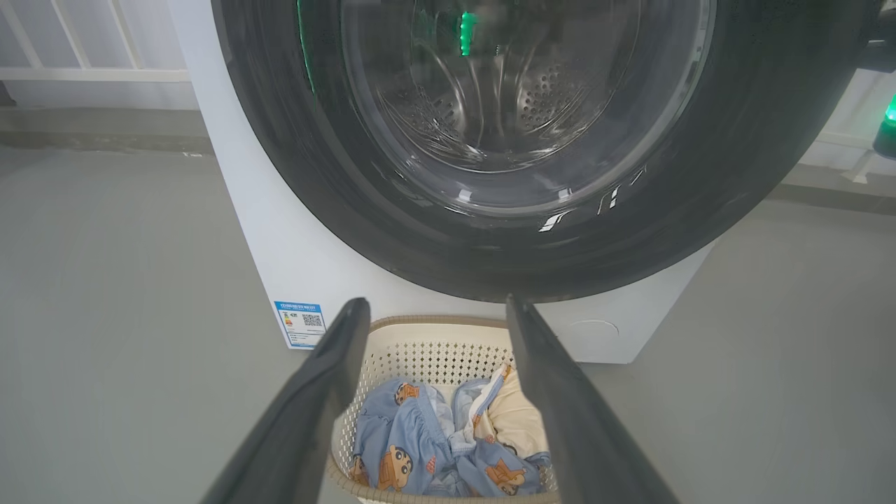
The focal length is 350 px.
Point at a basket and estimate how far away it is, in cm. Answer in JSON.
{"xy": [435, 357], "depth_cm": 53.2}
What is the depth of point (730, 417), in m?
0.54
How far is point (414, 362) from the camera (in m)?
0.53
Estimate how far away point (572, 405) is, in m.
0.07
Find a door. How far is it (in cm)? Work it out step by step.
Pixel: (701, 176)
Endpoints: (265, 151), (804, 151)
Span in pixels = 804 - 265 = 539 px
Physical span ≈ 48.9 cm
Depth = focal length * physical span / span in pixels = 350 * 48.9 / 539 = 31.8 cm
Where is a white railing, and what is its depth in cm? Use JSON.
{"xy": [71, 71], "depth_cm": 102.1}
